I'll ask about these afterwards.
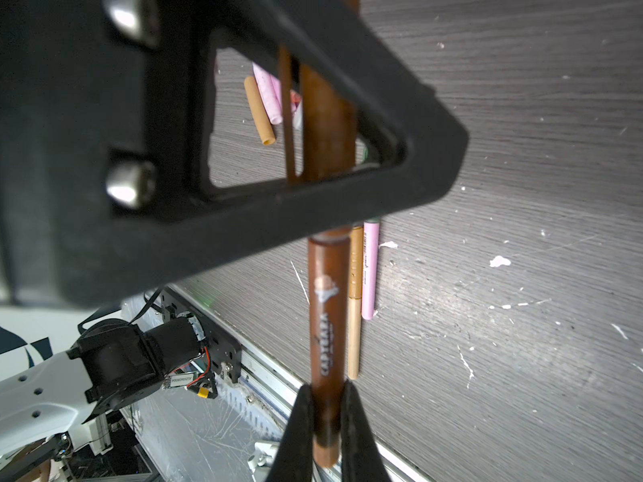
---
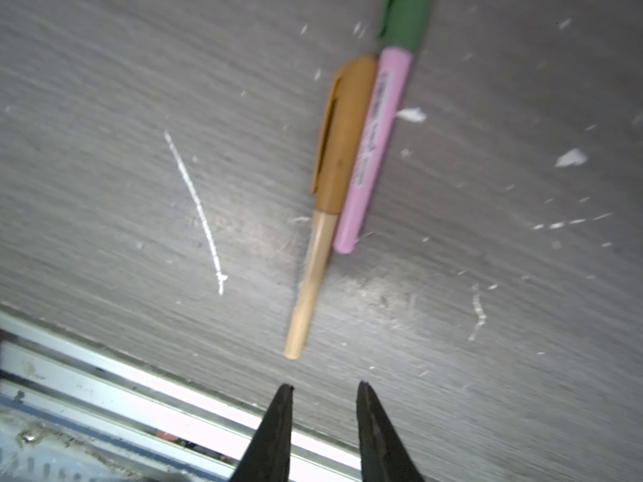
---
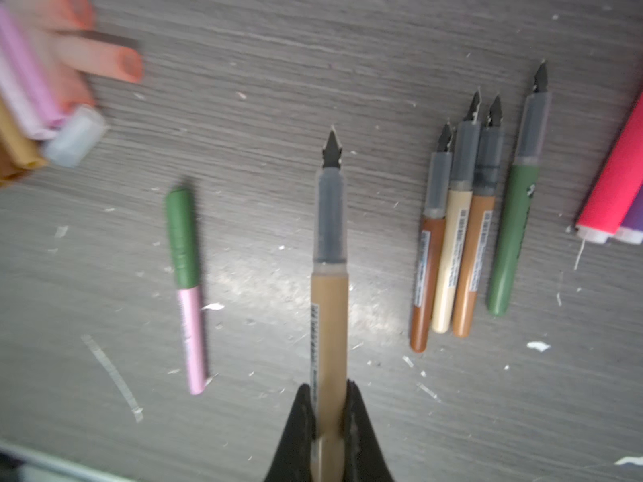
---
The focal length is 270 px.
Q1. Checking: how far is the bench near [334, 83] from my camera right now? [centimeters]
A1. About 14.4 centimeters

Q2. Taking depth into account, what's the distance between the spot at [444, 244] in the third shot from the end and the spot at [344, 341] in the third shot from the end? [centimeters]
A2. About 13.8 centimeters

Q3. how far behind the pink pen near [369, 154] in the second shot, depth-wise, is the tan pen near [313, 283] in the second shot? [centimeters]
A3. About 2.0 centimeters

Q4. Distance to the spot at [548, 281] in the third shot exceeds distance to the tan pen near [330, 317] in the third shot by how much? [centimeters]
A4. About 7.6 centimeters

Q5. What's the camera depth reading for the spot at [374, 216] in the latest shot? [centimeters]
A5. About 15.8 centimeters

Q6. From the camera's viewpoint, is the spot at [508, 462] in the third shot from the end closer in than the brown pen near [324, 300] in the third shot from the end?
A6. Nope

